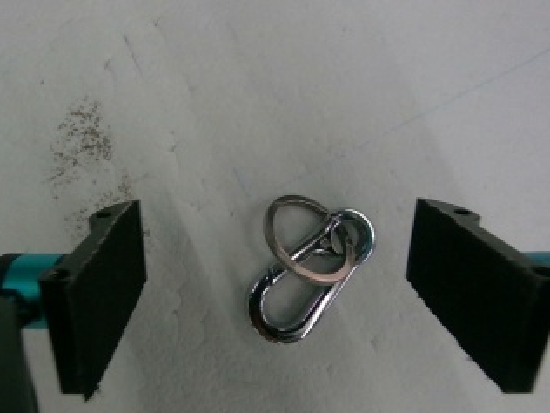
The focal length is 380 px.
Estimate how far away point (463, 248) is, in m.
0.08
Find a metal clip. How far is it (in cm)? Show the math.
Position in the image: (328, 243)
Edge pixels: (292, 342), (325, 209)
Size in the image = √((325 - 292)² + (342 - 209)²) = 137 px
True size ≈ 4.3 cm
Distance = focal length × true size / size in the image = 380 × 4.3 / 137 = 11.9 cm
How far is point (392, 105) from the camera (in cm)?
13.0
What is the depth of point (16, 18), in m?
0.12
